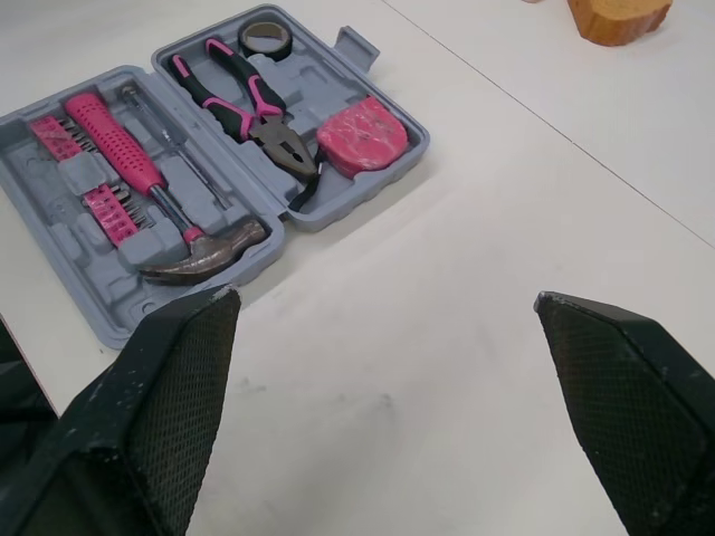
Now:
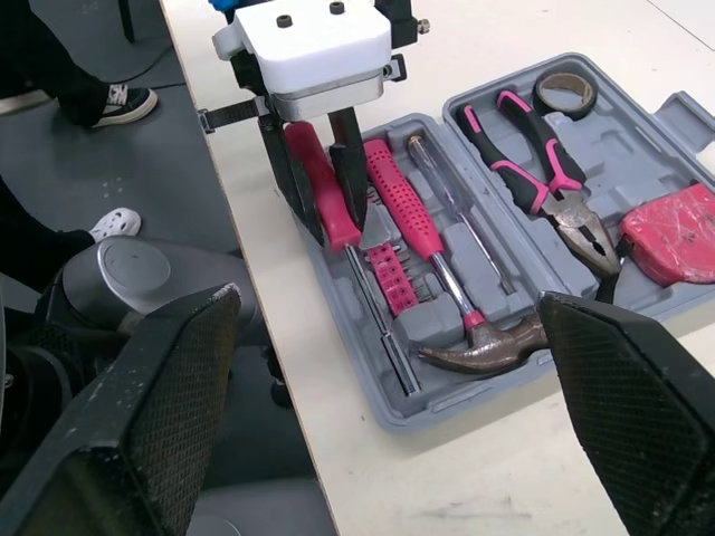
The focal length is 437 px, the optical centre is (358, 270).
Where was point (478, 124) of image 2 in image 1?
[187, 70]
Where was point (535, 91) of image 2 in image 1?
[240, 38]
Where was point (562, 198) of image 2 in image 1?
[265, 122]
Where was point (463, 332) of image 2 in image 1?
[183, 247]
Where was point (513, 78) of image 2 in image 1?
[216, 28]
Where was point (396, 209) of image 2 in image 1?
[110, 153]
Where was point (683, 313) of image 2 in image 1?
[370, 197]
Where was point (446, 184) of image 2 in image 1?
[163, 127]
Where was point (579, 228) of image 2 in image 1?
[280, 144]
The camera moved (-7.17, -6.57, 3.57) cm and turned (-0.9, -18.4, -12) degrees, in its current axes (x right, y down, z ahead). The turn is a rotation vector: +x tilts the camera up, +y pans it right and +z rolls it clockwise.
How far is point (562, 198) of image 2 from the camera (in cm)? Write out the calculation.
Match in image 1: (265, 122)
Lens distortion: small
Corrected for the turn = (265, 122) rotated by (0.9, 18.4, 12) degrees = (439, 114)
Shift in x = 439 - 562 = -123 px
Pixels from centre = 439 - 358 = 81 px
Depth = (focal length × move right - pixels from centre × move ahead) / shift = (437 × (-7.17) - 81 × 3.57) / (-123) = (-3133.29 - 289.17) / (-123) = -3422.46 / (-123) = 27.8 cm
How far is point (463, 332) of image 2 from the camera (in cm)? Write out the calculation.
Match in image 1: (183, 247)
Lens distortion: small
Corrected for the turn = (183, 247) rotated by (0.9, 18.4, 12) degrees = (339, 223)
Shift in x = 339 - 463 = -124 px
Pixels from centre = 339 - 358 = -19 px
Depth = (focal length × move right - pixels from centre × move ahead) / shift = (437 × (-7.17) - (-19) × 3.57) / (-124) = (-3133.29 - (-67.83)) / (-124) = -3065.46 / (-124) = 24.7 cm
